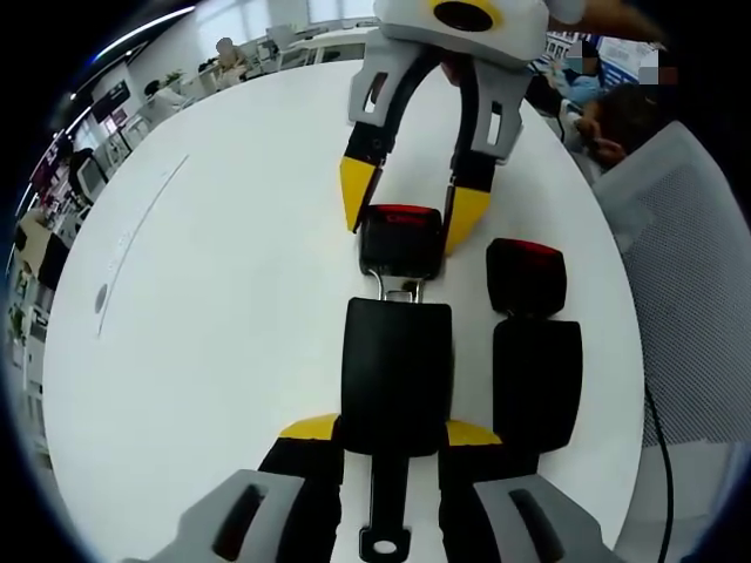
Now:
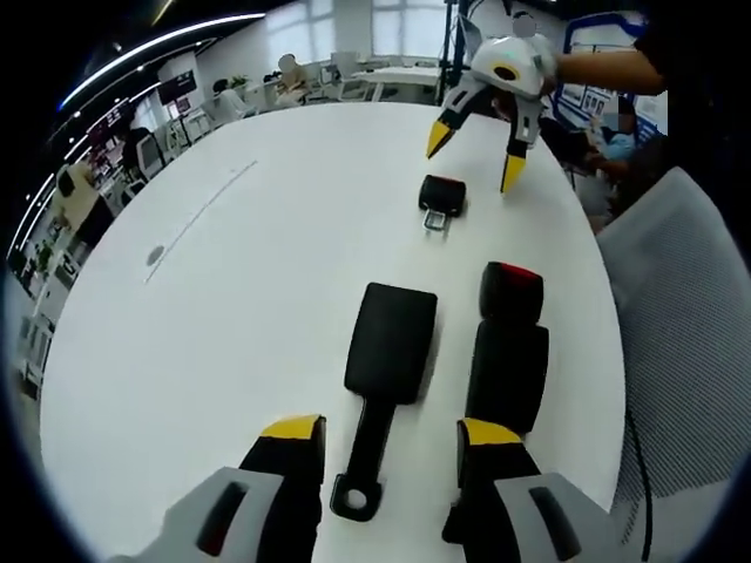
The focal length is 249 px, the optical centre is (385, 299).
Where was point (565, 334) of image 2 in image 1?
[582, 310]
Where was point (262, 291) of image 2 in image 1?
[212, 323]
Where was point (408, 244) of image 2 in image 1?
hidden
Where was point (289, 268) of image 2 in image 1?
[236, 284]
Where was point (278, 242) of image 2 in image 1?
[219, 251]
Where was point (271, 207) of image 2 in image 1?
[206, 206]
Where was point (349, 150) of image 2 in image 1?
[290, 118]
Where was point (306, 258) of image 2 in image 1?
[255, 267]
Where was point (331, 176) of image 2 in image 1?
[272, 152]
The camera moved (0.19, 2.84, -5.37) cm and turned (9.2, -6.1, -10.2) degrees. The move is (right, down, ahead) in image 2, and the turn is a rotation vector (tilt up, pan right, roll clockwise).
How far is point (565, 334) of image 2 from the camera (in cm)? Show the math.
In image 1: (582, 310)
Lens distortion: too large to triangulate
Estimated depth ≈ 18.4 cm
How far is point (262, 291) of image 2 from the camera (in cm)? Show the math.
In image 1: (212, 323)
Lens distortion: too large to triangulate
Estimated depth ≈ 21.1 cm
